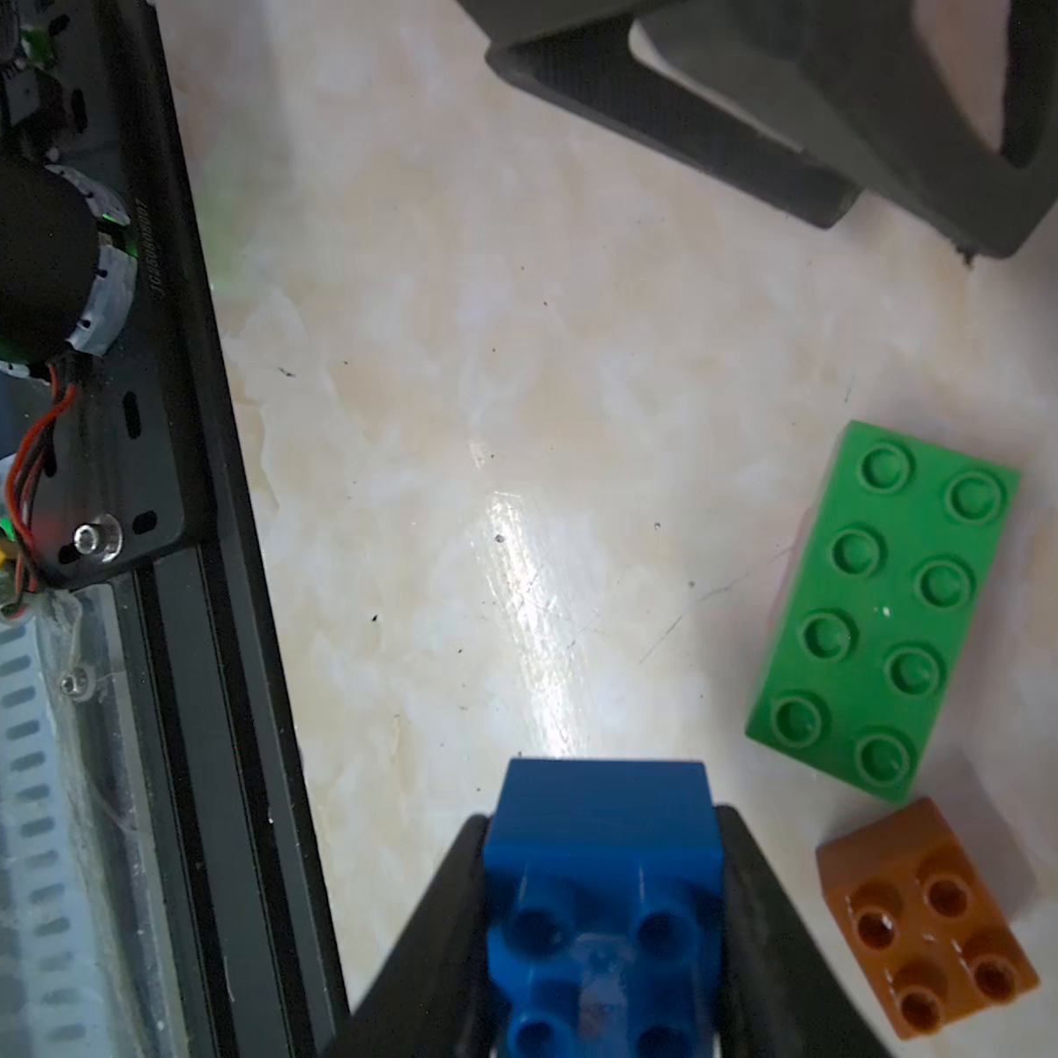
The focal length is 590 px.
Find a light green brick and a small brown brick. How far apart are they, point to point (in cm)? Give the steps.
Light green brick: pixel (885, 609), depth ≈ 12.4 cm
Small brown brick: pixel (924, 925), depth ≈ 13.0 cm
Offset across the image ≈ 6.6 cm
Depth offset = 13.0 − 12.4 = 0.6 cm
Distance = √(offset across the image² + depth offset²) = √(6.6² + 0.6²) = 6.6 cm
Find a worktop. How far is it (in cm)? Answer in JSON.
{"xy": [512, 367], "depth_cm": 18.2}
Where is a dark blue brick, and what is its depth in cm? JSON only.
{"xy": [605, 879], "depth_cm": 7.8}
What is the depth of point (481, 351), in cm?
18.5
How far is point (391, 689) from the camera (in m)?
0.187
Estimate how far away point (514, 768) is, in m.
0.094
